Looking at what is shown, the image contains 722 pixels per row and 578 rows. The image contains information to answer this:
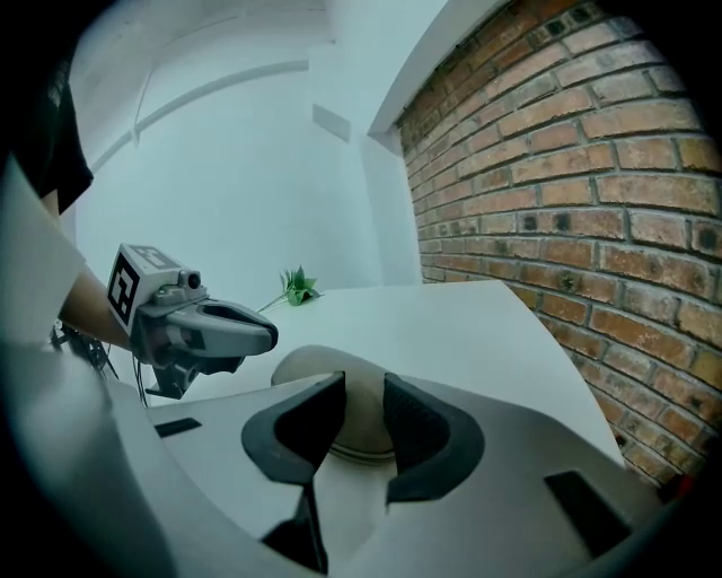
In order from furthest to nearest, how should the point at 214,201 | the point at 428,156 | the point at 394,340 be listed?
the point at 214,201, the point at 428,156, the point at 394,340

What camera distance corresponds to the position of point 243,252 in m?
0.755

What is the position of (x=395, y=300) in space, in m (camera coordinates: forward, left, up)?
(0.420, -0.080, -0.029)

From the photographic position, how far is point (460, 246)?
1.714 ft

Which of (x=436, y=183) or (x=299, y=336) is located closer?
(x=299, y=336)

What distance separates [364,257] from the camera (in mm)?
869

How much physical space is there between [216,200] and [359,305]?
935 millimetres

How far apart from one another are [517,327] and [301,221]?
88.1 centimetres

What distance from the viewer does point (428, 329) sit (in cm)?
27.0

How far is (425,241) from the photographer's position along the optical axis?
709 millimetres

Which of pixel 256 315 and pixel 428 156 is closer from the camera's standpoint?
pixel 256 315

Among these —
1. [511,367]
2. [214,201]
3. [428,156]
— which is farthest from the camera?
[214,201]

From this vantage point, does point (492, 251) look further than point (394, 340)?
Yes

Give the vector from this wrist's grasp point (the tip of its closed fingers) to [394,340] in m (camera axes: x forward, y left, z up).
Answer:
(0.153, -0.056, -0.027)

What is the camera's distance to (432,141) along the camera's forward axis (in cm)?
48.0

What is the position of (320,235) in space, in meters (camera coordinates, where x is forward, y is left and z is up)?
(0.813, 0.210, 0.268)

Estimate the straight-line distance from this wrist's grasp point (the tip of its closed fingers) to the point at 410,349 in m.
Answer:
0.147

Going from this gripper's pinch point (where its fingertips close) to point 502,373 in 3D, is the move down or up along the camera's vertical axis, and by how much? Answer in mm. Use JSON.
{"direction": "down", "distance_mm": 39}

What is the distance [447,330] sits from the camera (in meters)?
0.254

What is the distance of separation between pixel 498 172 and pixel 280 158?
925 millimetres

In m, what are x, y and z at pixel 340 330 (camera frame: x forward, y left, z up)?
(0.324, 0.045, -0.080)

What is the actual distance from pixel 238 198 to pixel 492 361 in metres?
1.094

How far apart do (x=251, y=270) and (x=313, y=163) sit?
63.1 centimetres

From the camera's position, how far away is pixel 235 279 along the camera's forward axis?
2.536ft

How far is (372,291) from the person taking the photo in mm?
535

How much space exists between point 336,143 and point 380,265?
2.245ft

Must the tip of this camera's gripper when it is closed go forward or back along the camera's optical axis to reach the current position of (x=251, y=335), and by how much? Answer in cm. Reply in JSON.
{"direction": "forward", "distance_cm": 2.9}
